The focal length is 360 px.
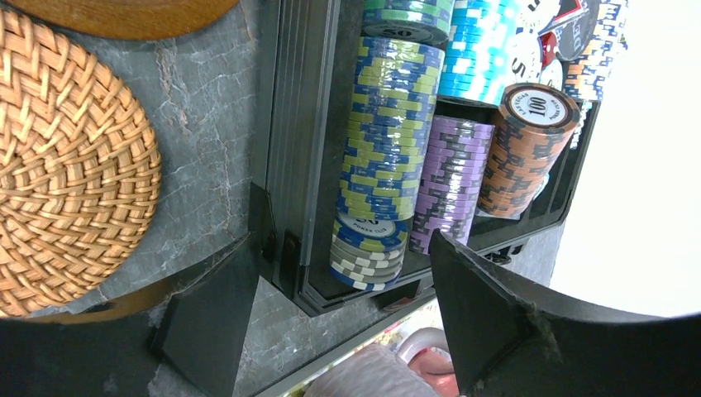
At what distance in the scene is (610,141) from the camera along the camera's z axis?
1.696 ft

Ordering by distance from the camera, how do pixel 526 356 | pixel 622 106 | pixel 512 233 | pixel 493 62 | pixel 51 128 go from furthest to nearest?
pixel 622 106 → pixel 512 233 → pixel 493 62 → pixel 51 128 → pixel 526 356

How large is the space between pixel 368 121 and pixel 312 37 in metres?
0.03

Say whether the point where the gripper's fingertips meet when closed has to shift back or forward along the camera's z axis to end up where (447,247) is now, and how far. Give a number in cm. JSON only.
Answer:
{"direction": "back", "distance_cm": 2.5}

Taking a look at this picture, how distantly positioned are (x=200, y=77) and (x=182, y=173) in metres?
0.04

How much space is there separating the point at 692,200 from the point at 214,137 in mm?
598

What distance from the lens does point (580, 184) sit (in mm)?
553

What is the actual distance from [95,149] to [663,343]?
151 millimetres

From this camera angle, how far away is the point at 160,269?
0.499 ft

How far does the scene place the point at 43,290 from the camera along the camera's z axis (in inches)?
4.77

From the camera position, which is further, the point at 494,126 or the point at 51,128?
the point at 494,126

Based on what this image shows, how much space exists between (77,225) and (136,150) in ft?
0.11

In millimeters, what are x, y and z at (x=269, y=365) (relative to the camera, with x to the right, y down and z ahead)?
(-47, 98, 211)

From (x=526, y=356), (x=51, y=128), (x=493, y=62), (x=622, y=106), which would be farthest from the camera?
(x=622, y=106)

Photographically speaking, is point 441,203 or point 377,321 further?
point 377,321

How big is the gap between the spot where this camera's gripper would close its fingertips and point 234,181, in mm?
59

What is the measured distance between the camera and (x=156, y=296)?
8.2 centimetres

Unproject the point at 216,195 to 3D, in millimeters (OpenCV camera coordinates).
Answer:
(-60, -2, 160)

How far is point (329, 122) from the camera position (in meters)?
0.13

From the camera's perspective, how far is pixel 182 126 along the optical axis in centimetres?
14.2

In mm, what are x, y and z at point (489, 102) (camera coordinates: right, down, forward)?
(64, -44, 161)

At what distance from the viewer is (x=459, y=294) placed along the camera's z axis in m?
0.11

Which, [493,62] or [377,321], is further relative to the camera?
[377,321]

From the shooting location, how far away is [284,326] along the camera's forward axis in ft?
0.69

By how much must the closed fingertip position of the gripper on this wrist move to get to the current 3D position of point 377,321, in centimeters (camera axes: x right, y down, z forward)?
(2.4, 7.7, 12.7)

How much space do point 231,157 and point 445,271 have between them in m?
0.10

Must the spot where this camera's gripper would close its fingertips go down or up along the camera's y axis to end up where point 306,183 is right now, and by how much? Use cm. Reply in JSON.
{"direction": "up", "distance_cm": 2.3}
